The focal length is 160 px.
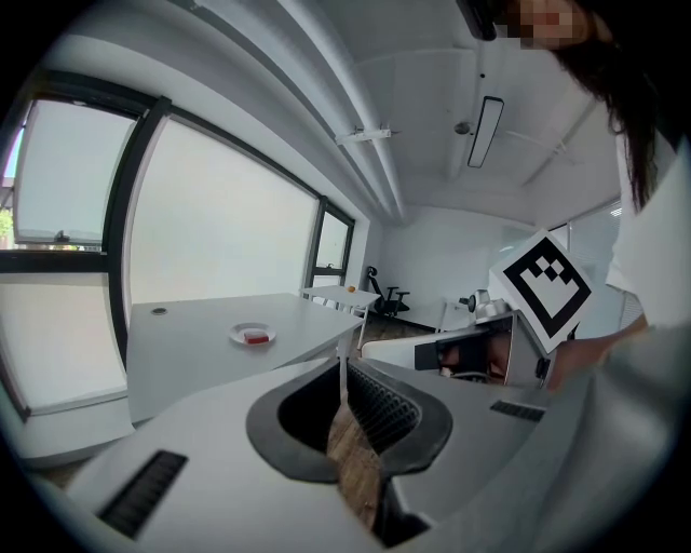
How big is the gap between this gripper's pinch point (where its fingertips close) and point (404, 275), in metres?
3.007

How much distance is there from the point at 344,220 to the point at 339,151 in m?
0.997

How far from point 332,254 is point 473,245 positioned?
8.195ft

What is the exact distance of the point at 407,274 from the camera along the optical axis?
9.527 feet

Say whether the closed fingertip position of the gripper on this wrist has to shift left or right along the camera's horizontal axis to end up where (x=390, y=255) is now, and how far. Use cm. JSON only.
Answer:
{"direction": "right", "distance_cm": 80.8}

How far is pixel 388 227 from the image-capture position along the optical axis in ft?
9.771

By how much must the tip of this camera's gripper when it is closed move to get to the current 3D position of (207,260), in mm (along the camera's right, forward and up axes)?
(-856, 708, 149)

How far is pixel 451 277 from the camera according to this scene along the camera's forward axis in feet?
8.643

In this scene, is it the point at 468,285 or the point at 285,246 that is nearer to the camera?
the point at 285,246

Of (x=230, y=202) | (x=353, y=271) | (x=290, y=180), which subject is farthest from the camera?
(x=353, y=271)

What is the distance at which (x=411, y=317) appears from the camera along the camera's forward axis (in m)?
2.942

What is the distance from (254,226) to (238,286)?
0.452 metres

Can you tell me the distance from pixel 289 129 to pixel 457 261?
301.8 cm

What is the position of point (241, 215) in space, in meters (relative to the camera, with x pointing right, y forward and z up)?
(-0.707, 0.945, 0.409)

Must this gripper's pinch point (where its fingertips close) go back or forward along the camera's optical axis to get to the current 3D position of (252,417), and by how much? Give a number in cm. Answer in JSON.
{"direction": "back", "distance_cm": 5.8}

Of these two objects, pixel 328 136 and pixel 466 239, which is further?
pixel 466 239

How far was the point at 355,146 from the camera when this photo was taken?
1.019m

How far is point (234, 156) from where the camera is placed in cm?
76.6

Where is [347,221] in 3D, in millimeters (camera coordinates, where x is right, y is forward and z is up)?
(4, 2131, 735)

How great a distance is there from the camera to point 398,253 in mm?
2937

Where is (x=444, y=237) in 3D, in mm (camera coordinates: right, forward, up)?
(1752, 2638, 709)

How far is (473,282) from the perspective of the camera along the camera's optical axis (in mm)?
2501

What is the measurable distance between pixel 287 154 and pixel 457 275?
302.5 centimetres

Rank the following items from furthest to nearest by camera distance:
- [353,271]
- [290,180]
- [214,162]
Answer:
[353,271]
[290,180]
[214,162]

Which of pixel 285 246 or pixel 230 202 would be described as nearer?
pixel 230 202

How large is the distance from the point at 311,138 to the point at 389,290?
2598 mm

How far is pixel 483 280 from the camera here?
2432mm
